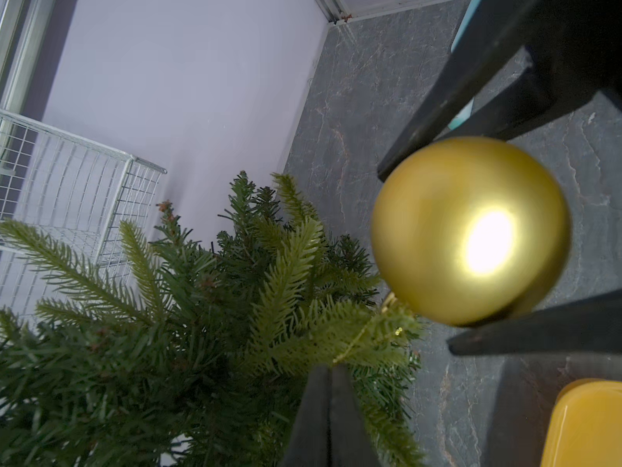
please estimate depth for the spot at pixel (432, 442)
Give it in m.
0.328 m.

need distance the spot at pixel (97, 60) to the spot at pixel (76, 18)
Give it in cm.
4.2 cm.

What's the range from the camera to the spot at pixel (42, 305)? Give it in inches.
7.2 in.

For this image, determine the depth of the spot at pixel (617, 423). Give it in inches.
9.4 in.

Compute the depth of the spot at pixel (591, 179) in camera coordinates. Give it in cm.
27.9 cm.

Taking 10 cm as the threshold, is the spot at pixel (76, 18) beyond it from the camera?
Yes.

